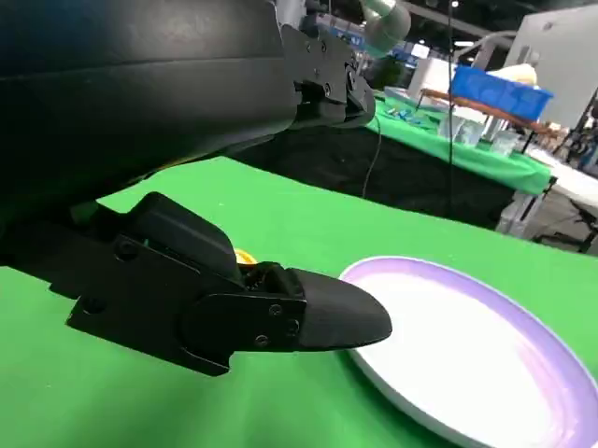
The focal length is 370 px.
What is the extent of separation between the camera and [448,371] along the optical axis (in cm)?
26.8

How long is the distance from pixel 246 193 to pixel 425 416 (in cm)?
34.1

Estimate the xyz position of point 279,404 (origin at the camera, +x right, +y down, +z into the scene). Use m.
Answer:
(-0.014, 0.101, 0.206)

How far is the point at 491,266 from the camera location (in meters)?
0.482

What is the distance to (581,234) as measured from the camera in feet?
10.910

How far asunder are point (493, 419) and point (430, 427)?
0.062 metres

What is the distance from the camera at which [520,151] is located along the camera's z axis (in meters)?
1.029

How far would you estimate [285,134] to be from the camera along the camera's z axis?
32.33 inches

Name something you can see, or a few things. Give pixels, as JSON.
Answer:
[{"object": "bread", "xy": [245, 257]}]

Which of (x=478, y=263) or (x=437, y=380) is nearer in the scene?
(x=437, y=380)

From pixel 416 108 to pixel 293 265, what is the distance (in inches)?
40.89

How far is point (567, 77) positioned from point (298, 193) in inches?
44.70

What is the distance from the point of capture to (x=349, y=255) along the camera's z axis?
397mm

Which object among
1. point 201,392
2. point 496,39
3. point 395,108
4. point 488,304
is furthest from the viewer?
point 496,39

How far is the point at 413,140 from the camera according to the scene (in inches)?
33.64

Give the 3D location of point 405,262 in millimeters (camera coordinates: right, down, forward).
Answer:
(98, 36, 356)

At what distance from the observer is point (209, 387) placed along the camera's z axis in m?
0.203

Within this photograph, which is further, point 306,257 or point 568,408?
point 306,257
